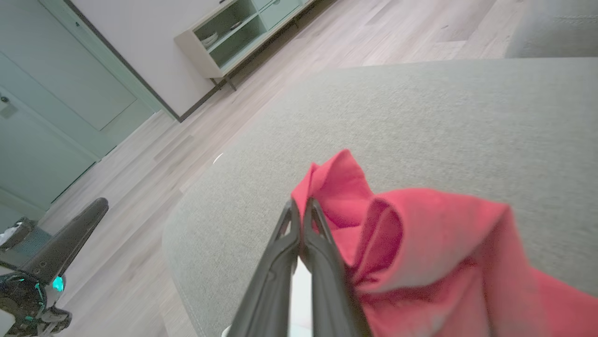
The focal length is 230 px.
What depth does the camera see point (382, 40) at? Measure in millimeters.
About 1259 mm
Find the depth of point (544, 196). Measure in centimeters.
About 15.2 cm
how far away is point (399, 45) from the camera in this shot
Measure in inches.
About 44.9 in
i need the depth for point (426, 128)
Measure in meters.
About 0.240 m
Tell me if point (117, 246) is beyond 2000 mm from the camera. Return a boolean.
False
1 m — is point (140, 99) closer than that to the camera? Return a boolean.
False
